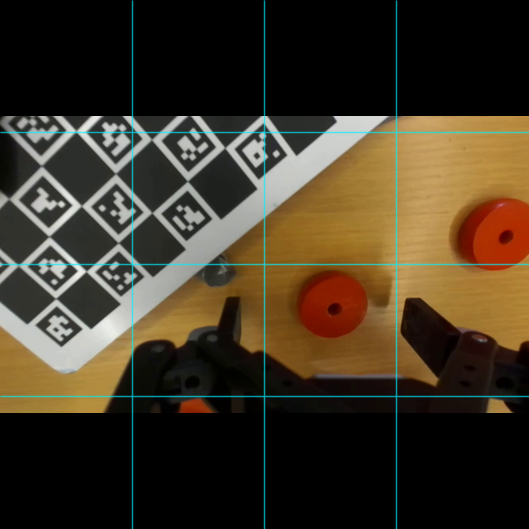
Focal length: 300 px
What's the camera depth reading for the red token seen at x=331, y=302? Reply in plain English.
The depth of the red token seen at x=331, y=302 is 0.157 m.
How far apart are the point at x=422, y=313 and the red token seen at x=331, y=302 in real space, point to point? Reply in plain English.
In the real scene, the point at x=422, y=313 and the red token seen at x=331, y=302 are separated by 0.042 m, point to point.
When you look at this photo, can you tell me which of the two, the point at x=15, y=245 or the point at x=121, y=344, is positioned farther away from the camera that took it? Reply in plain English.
Between the point at x=121, y=344 and the point at x=15, y=245, the one that lies farther from the camera is the point at x=121, y=344.
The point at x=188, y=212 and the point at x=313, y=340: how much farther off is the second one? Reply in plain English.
From the camera, the point at x=313, y=340 is more distant than the point at x=188, y=212 by 0.050 m.
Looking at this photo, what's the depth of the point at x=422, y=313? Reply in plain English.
From where the picture was taken, the point at x=422, y=313 is about 0.140 m away.
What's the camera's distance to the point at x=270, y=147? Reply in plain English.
The range from the camera to the point at x=270, y=147 is 0.120 m.
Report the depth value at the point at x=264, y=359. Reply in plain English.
Looking through the camera, the point at x=264, y=359 is about 0.094 m away.
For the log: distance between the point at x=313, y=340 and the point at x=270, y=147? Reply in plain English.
The point at x=313, y=340 and the point at x=270, y=147 are 0.109 m apart.
